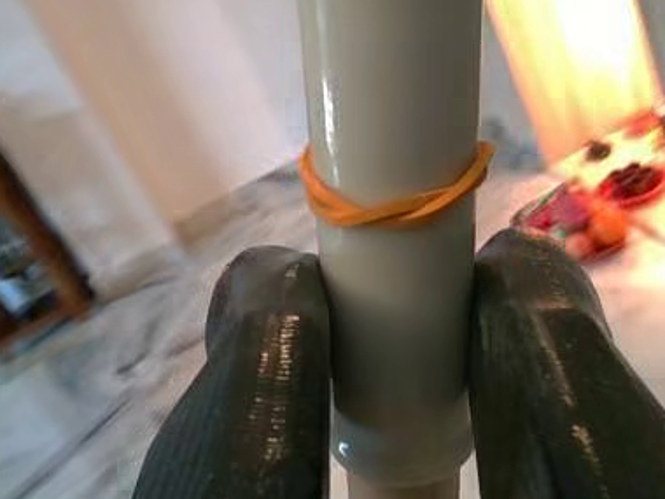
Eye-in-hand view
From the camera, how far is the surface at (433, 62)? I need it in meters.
It's roughly 0.073 meters from the lens.
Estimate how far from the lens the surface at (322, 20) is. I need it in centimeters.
Roughly 7.3 centimeters from the viewpoint.
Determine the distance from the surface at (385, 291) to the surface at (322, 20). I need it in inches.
I'd say 1.2 inches.
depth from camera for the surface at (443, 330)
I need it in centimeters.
Around 8.8 centimeters.
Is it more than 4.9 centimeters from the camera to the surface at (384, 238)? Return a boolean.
True
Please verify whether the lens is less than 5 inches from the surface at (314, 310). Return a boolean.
True
